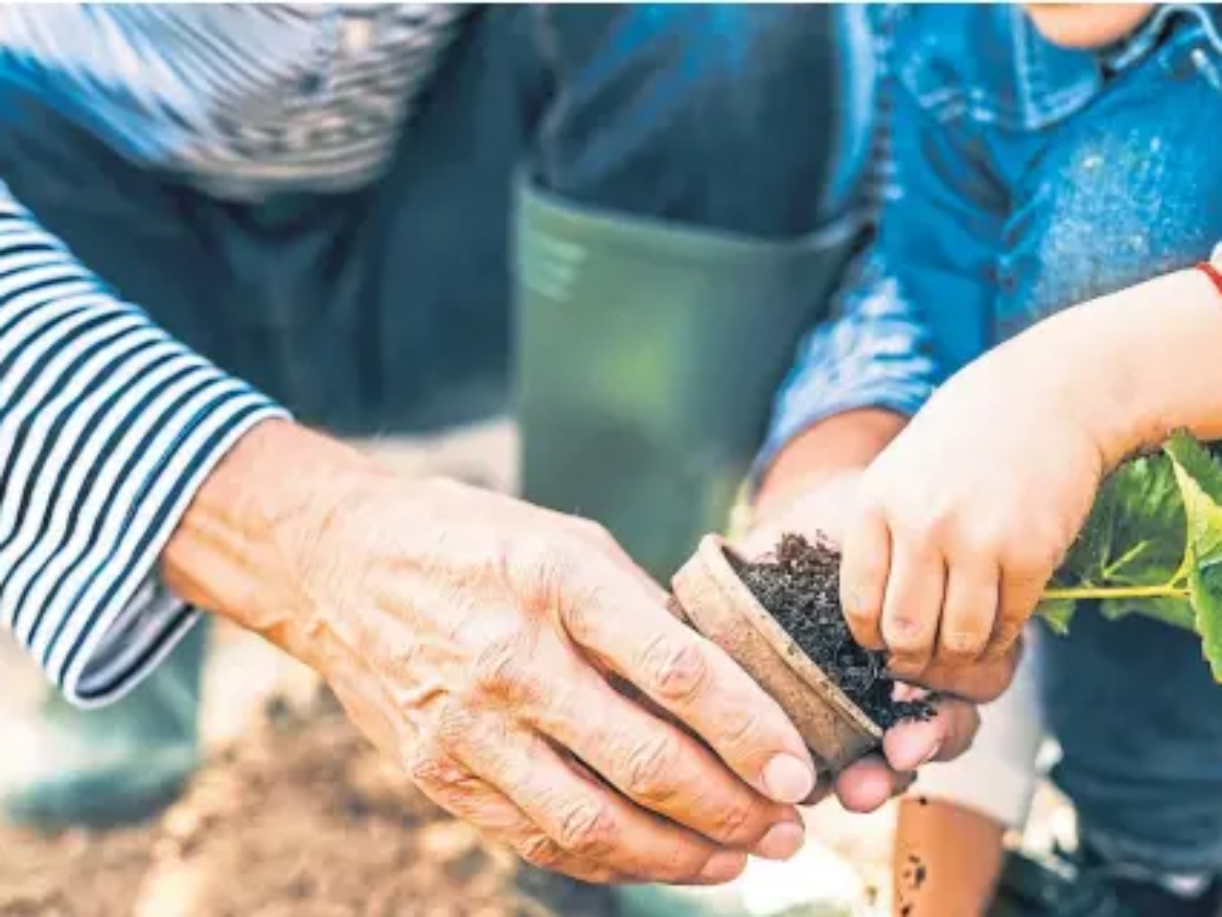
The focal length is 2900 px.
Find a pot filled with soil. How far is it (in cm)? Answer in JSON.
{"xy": [795, 642], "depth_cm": 91.3}
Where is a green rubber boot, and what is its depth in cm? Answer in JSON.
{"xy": [671, 475], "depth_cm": 128.9}
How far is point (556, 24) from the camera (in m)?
1.21
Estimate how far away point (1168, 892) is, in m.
1.14
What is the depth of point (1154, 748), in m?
1.11
